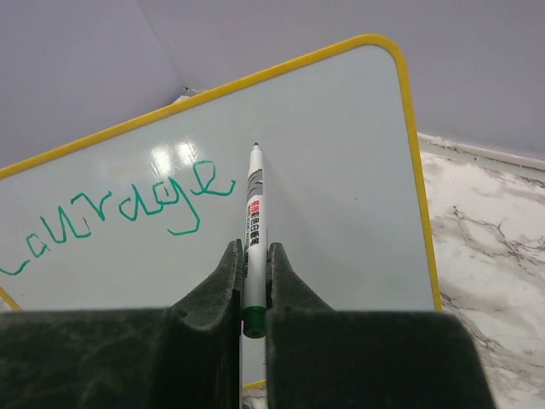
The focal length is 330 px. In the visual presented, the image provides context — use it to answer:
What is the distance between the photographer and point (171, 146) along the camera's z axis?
22.5cm

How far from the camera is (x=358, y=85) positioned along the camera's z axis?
0.212 meters

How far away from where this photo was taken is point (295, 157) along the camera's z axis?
0.760 feet

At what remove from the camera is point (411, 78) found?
0.465 m

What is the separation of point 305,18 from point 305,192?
36.4 cm

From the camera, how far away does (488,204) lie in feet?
1.352

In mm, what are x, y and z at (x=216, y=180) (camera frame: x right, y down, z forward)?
(-42, -19, 237)

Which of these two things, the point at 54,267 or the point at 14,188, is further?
the point at 54,267

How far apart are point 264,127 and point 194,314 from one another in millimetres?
166

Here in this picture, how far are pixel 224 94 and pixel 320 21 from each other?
34.7 centimetres

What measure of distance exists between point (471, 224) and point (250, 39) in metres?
0.464

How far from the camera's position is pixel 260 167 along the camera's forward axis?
7.41 inches

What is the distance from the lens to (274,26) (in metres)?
0.536

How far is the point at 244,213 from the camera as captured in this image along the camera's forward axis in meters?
0.249

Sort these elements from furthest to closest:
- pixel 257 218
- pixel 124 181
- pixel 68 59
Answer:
pixel 68 59, pixel 124 181, pixel 257 218

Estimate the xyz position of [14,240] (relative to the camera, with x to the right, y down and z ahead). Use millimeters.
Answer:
(-198, 26, 251)

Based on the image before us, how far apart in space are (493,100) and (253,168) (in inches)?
15.38

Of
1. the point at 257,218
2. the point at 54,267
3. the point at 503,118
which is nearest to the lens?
the point at 257,218

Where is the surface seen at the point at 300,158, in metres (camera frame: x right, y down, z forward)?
(0.017, -0.033, 0.232)

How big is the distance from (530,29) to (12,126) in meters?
0.778

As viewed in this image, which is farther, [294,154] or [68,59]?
[68,59]

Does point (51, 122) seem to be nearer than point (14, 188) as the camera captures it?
No

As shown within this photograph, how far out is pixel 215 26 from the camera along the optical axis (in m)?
0.618
